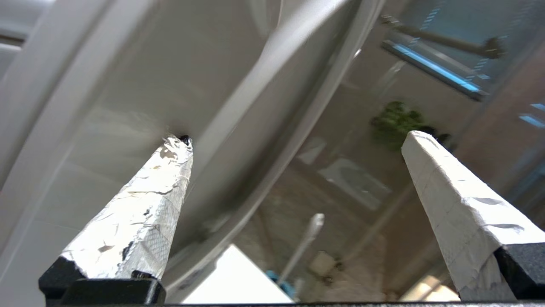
1. Checking: how far is the point at (398, 288) from the point at (269, 222) in cm?
61 centimetres
2. Please compute the straight-line distance between the point at (490, 45) and the point at (532, 80). I need it in cm.
23 centimetres
3. Which has more distance from the camera: the point at (269, 222) or the point at (386, 157)?
the point at (386, 157)
4. What's the length of the vector from the point at (477, 15) to the point at (490, 155) in cm?
66 centimetres
5. Need depth of the point at (490, 155) from the camera. I need it in cm.
134 centimetres
6. Give me the range from the camera to the point at (477, 15). I need it in cm.
128 centimetres
